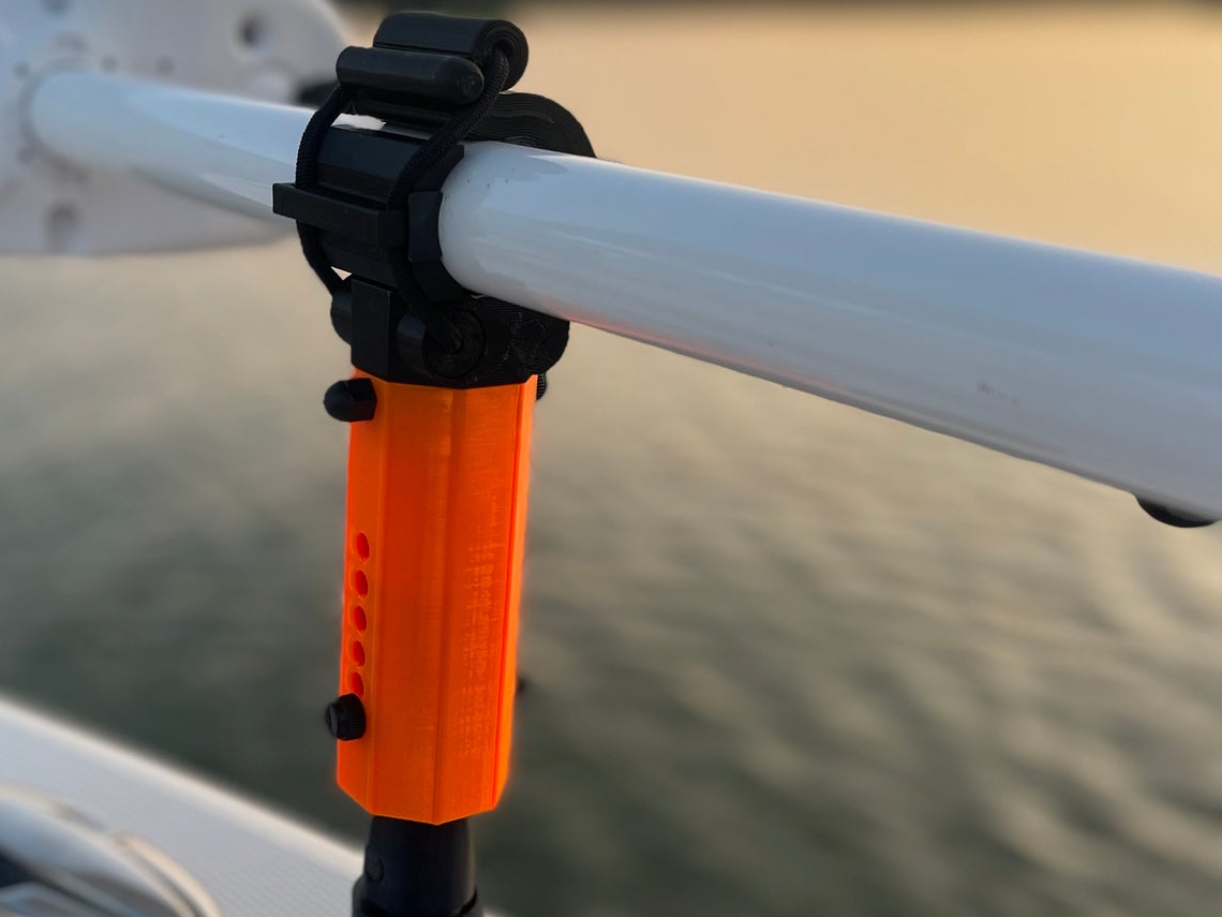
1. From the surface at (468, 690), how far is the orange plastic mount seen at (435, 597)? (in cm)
~2.6 centimeters
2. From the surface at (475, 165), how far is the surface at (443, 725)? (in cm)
~13.4 centimeters
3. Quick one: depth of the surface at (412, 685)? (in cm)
~49.8 centimeters
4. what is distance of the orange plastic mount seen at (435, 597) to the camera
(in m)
~0.490 meters
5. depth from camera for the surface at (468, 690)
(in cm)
~50.2 centimeters
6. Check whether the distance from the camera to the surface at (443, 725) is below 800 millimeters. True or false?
True
